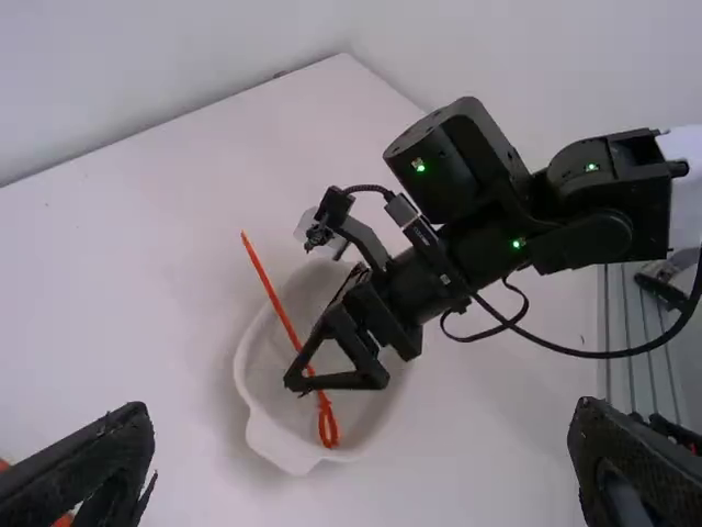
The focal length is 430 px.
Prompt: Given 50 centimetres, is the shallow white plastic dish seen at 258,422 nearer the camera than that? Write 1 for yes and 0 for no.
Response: 1

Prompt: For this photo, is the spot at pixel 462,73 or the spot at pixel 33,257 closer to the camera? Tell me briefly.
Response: The spot at pixel 33,257 is closer to the camera.

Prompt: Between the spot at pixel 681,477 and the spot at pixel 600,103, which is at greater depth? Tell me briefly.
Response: The spot at pixel 600,103 is further away.

